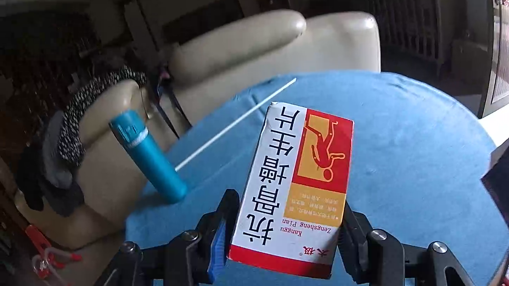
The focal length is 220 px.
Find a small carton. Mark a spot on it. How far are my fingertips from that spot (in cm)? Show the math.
Where the fingertips would meet: pixel (280, 194), depth ≈ 13.1 cm
Small carton: pixel (292, 205), depth ≈ 9.2 cm
Ahead = object depth − fingertip depth = 9.2 − 13.1 = -3.9 cm
Right of the fingertips ≈ 0.5 cm
Down from the fingertips ≈ -0.5 cm
Straight-line distance = √(ahead² + right² + down²) = √((-3.9)² + 0.5² + (-0.5)²) = 4.0 cm
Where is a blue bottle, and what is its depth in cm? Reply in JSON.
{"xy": [130, 129], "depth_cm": 31.5}
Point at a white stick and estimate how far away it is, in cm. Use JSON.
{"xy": [221, 133], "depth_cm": 58.8}
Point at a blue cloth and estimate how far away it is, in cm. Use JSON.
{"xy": [421, 152], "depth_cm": 34.2}
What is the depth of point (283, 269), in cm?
8.1
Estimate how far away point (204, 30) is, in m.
3.73
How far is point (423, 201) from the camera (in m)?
0.27
